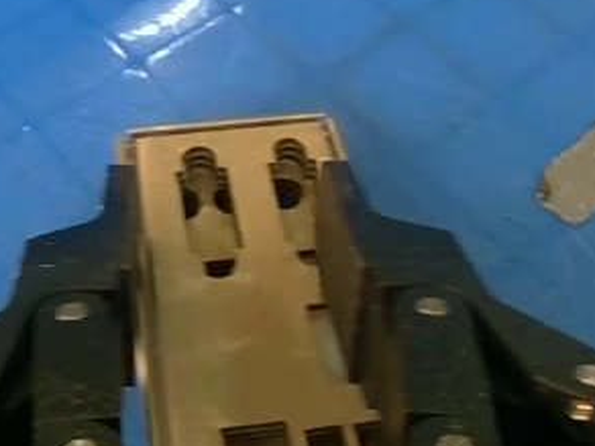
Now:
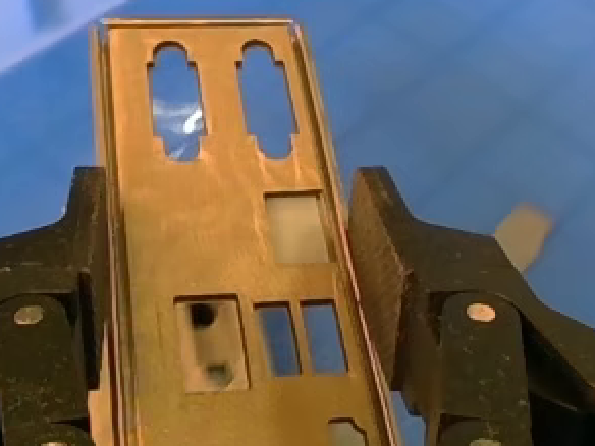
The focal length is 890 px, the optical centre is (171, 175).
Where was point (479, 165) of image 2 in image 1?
[592, 47]
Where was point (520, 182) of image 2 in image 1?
out of view
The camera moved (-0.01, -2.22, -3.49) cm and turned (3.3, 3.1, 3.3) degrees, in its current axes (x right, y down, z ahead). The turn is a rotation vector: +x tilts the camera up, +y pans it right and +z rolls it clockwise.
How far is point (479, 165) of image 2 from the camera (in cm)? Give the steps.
Same point in image 1: (592, 47)
Lens distortion: small
With the camera's turn undone = (592, 47) rotated by (-3.3, -3.1, -3.3) degrees = (525, 79)
Parallax in y = 79 - 165 = -86 px
Pixels from centre = 79 - 175 = -96 px
Depth = (focal length · move down - pixels from centre · move ahead) / parallax = (890 · (-2.22) - (-96) · (-3.49)) / (-86) = (-1975.8 - 335.04) / (-86) = -2310.84 / (-86) = 26.9 cm
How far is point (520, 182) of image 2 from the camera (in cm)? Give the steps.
Same point in image 1: out of view, so can't triangulate
Estimated depth ≈ 25.9 cm
